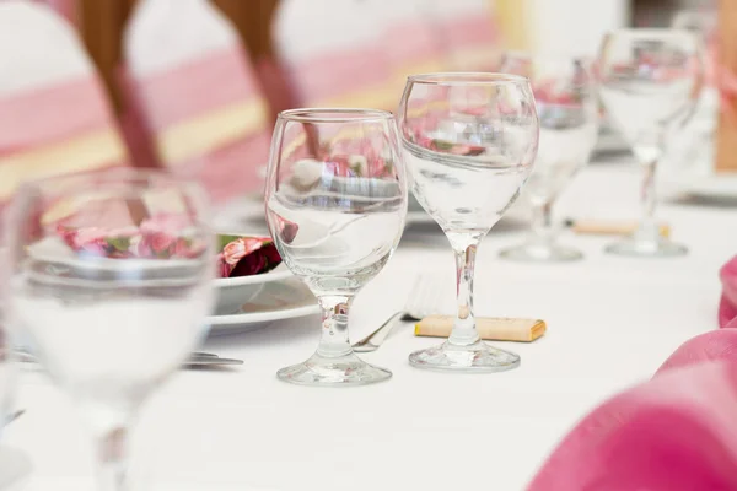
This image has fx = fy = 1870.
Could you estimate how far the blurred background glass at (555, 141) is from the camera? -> 133.3 centimetres.
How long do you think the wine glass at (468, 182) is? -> 16.7 centimetres.
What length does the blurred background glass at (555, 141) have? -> 14.5 centimetres.
